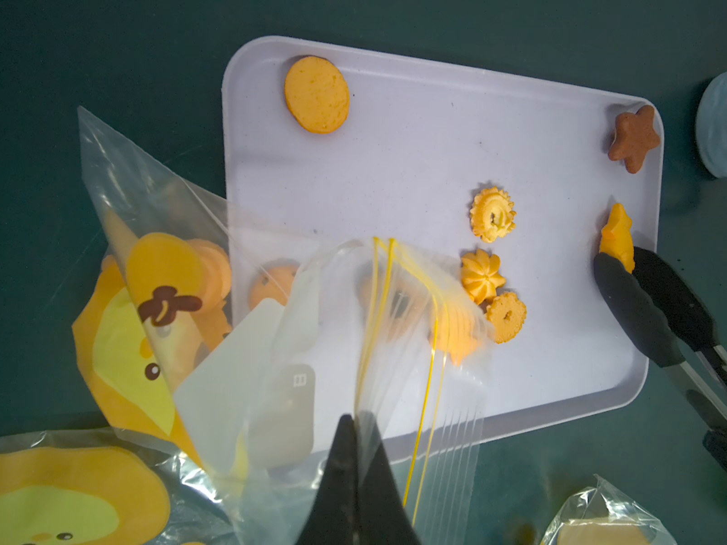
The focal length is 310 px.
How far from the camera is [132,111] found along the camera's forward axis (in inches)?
6.43

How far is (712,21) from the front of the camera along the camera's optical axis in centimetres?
30.9

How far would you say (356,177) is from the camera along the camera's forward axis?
207 millimetres

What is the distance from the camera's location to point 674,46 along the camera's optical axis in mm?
295

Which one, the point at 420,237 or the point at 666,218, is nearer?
the point at 420,237

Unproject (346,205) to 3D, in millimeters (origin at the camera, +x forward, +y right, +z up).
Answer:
(206, -12, 43)

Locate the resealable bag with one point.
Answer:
(254, 368)

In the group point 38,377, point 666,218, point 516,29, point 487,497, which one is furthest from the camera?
point 666,218

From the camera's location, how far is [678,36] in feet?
0.968

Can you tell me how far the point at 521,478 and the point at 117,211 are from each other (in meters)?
0.367

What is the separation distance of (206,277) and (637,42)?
0.403 metres

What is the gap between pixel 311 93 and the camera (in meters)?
0.185

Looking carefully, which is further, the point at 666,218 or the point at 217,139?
the point at 666,218

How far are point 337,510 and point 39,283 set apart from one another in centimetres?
19.8

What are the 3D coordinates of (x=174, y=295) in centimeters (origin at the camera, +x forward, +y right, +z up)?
(14.2, -8.9, -1.0)

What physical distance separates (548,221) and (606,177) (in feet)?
0.248

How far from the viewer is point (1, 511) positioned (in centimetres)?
16.0

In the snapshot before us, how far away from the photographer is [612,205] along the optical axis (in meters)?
0.286
